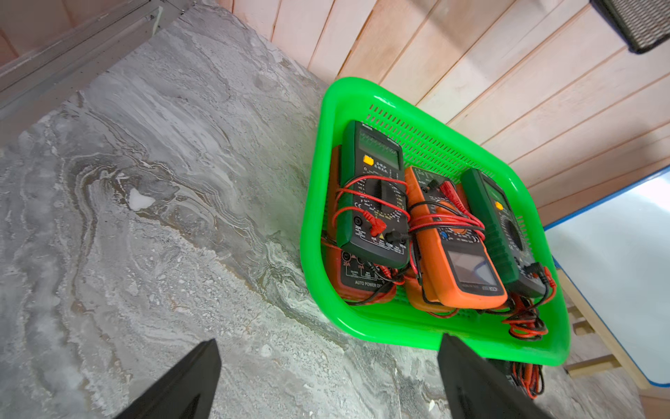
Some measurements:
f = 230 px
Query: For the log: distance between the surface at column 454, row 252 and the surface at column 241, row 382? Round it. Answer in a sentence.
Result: The straight-line distance between the surface at column 454, row 252 and the surface at column 241, row 382 is 9 inches.
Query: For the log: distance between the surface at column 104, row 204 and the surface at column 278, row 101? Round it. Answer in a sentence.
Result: The straight-line distance between the surface at column 104, row 204 and the surface at column 278, row 101 is 9 inches.
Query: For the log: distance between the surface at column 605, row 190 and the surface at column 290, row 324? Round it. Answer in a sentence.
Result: The straight-line distance between the surface at column 605, row 190 and the surface at column 290, row 324 is 23 inches.
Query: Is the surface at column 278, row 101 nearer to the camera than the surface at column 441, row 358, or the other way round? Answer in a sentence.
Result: Looking at the surface at column 441, row 358 and the surface at column 278, row 101, what sits nearer the lens is the surface at column 441, row 358.
